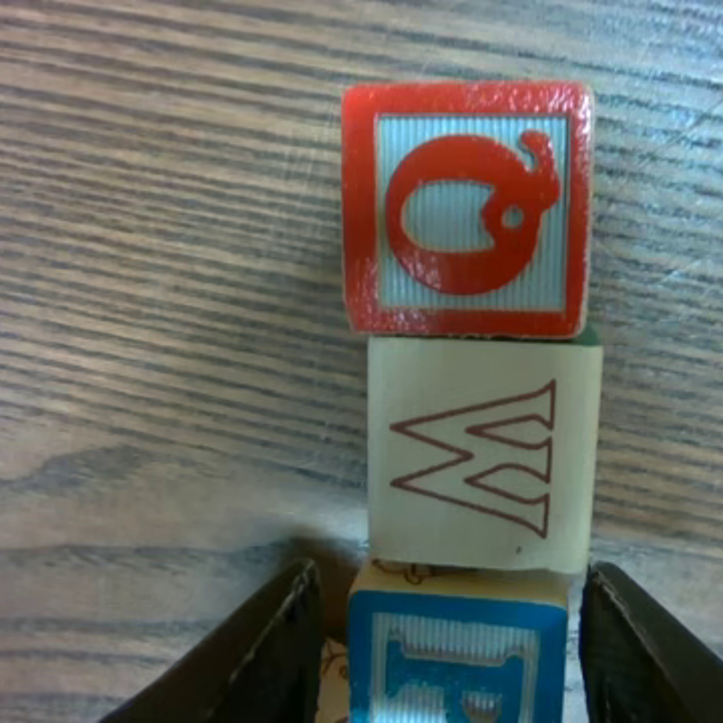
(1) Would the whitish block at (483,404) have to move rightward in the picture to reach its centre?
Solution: no
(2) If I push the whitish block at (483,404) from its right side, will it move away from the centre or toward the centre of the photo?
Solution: toward the centre
